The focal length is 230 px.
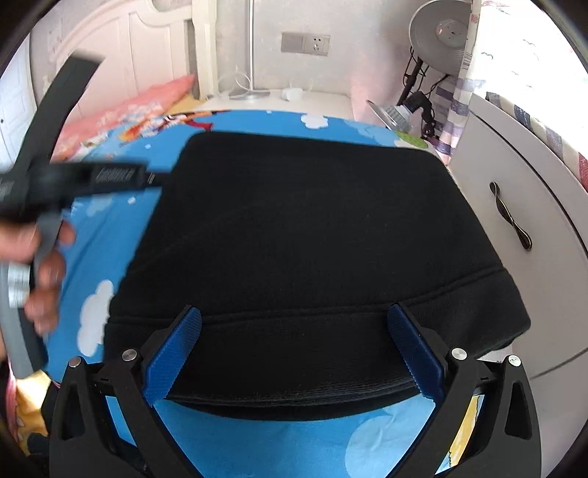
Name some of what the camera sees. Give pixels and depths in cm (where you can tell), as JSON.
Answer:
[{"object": "wall socket", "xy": [304, 44]}, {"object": "black pants", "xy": [301, 235], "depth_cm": 14.7}, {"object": "white cabinet", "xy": [515, 205]}, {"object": "blue cloud-print bed sheet", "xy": [257, 441]}, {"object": "pink pillow", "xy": [128, 107], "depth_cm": 52.7}, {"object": "round lamp", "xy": [441, 33]}]

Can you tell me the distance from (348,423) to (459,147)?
18.46 inches

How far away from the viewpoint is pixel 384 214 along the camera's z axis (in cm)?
16.4

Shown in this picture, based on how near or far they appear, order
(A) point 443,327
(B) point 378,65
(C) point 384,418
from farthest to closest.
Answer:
1. (B) point 378,65
2. (C) point 384,418
3. (A) point 443,327

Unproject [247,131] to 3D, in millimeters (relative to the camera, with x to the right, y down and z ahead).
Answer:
(-90, -209, 375)

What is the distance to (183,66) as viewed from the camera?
0.614 m

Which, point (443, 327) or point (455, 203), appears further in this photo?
point (455, 203)

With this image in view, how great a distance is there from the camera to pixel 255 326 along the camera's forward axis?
111mm

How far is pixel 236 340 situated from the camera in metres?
0.107

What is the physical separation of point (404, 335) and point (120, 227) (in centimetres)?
31.3

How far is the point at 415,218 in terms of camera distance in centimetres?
16.1

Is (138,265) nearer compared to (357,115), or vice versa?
(138,265)

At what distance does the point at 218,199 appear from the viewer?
176 mm

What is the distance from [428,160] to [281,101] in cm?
57.2

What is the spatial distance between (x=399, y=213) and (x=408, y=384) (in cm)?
12.5

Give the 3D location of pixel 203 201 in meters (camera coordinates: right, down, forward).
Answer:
(-0.078, -0.036, 0.177)

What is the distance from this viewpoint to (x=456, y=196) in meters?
0.174

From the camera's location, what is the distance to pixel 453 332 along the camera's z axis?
98 mm
